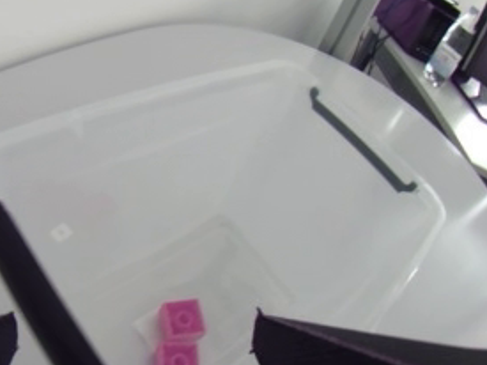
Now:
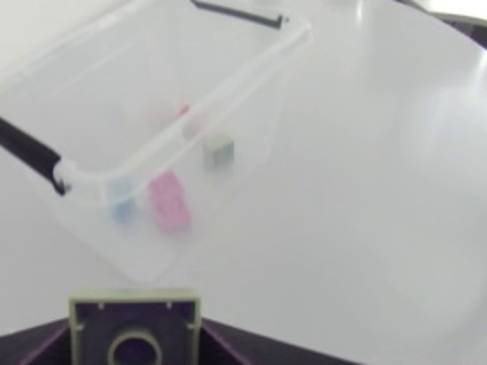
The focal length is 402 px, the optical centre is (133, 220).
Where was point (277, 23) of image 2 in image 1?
[404, 187]
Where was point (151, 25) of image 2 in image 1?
[249, 105]
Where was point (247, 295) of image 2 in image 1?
out of view
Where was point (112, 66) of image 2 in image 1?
[184, 145]
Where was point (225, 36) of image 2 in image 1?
[329, 161]
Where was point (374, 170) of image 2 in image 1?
hidden
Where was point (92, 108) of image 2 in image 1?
[135, 193]
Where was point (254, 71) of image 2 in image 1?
[397, 293]
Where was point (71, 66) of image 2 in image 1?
[138, 133]
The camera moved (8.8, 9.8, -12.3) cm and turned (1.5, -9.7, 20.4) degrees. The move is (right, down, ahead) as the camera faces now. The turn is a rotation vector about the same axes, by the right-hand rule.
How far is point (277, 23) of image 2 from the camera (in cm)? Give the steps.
Same point in image 1: (404, 187)
Lens distortion: too large to triangulate
Depth ~ 35.0 cm
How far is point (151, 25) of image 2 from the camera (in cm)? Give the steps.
Same point in image 1: (249, 105)
Lens distortion: too large to triangulate
Depth ~ 42.1 cm
